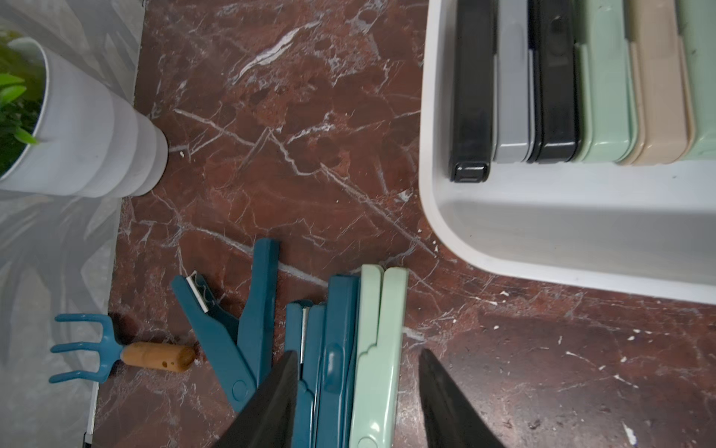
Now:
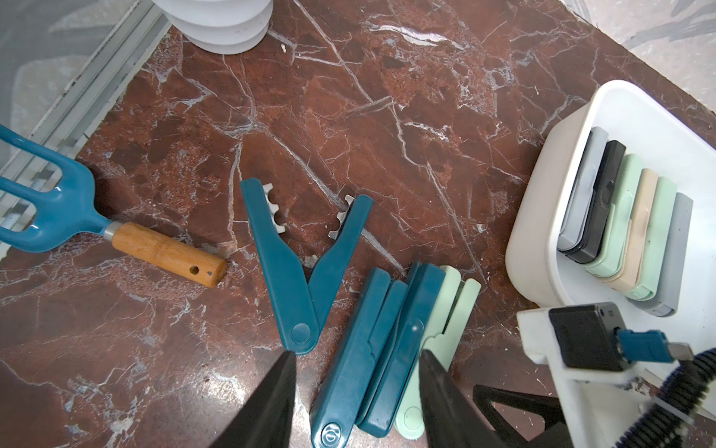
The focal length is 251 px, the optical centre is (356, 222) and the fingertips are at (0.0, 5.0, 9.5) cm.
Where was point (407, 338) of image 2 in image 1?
[327, 367]
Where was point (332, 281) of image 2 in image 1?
[256, 332]
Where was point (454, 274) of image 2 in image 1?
[370, 273]
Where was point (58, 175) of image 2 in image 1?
[101, 328]
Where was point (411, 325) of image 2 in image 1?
[328, 351]
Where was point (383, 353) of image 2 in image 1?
[319, 386]
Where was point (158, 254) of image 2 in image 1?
[145, 360]
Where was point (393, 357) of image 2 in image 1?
[322, 389]
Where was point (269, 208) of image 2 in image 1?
[194, 293]
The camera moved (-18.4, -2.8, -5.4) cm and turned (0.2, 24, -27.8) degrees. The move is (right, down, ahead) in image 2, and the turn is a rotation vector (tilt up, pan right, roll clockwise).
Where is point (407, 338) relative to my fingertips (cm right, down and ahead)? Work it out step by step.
Same point in image 1: (327, 367)
Lens distortion: small
Corrected for the turn = (327, 367) rotated by (-0.2, -24, 27.8) degrees = (126, 335)
Disparity in x = 126 - 407 = -281 px
Pixels from centre = 126 - 356 = -230 px
Depth = (focal length * move right - pixels from centre * move ahead) / disparity = (251 * (-18.4) - (-230) * (-5.4)) / (-281) = (-4618.4 - 1242) / (-281) = -5860.4 / (-281) = 20.9 cm
Right of the camera ≈ 4.2 cm
Down from the camera ≈ 9.1 cm
From the fingertips = (right, down, depth) - fingertips = (4.2, 9.1, 20.9) - (0.0, 5.0, 9.5) = (4.2, 4.1, 11.4) cm
Would closing now pinch that exact spot? no
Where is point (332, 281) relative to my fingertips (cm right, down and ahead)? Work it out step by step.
Same point in image 1: (256, 332)
Lens distortion: small
Corrected for the turn = (256, 332) rotated by (-0.2, -24, 27.8) degrees = (37, 262)
Disparity in x = 37 - 332 = -295 px
Pixels from centre = 37 - 356 = -319 px
Depth = (focal length * move right - pixels from centre * move ahead) / disparity = (251 * (-18.4) - (-319) * (-5.4)) / (-295) = (-4618.4 - 1722.6) / (-295) = -6341 / (-295) = 21.5 cm
Right of the camera ≈ -2.0 cm
Down from the camera ≈ 4.7 cm
From the fingertips = (right, down, depth) - fingertips = (-2.0, 4.7, 21.5) - (0.0, 5.0, 9.5) = (-2.0, -0.3, 12.0) cm
Would closing now pinch that exact spot? no
